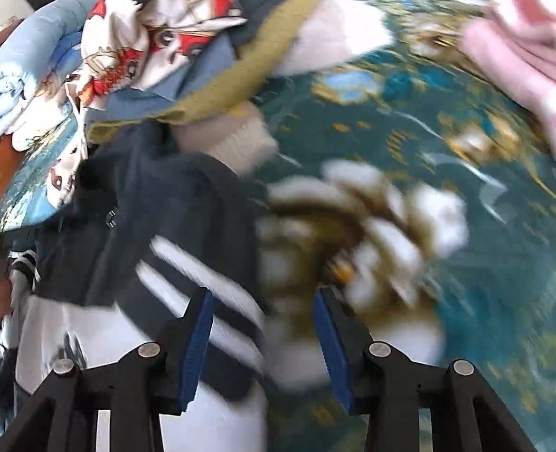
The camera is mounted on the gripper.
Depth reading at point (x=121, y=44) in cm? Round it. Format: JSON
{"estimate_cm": 19}
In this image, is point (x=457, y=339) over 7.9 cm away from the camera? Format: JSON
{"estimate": true}
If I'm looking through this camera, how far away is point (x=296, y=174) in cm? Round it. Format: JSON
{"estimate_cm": 22}
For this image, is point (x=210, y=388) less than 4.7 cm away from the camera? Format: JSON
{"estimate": false}
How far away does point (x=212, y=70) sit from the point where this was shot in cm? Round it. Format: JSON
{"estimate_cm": 26}
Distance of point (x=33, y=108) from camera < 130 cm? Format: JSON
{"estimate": true}
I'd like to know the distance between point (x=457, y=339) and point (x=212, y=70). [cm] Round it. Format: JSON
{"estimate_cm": 31}
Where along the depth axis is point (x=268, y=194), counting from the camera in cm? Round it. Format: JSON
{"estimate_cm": 22}
